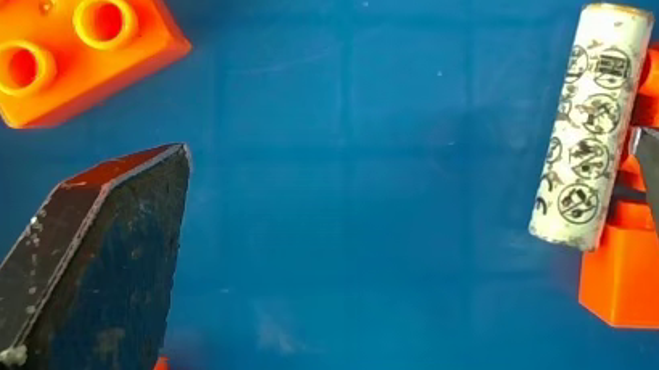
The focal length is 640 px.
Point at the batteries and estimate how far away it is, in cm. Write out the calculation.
Position in the image: (585, 126)
Edges: (563, 243), (619, 5)
Apparent span = √((619 - 563)² + (243 - 5)²) = 244 px
True span ≈ 5.0 cm
Depth = focal length · true span / apparent span = 640 · 5.0 / 244 = 13.1 cm
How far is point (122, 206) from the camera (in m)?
0.075
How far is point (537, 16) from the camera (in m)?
0.141
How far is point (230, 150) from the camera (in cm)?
13.6
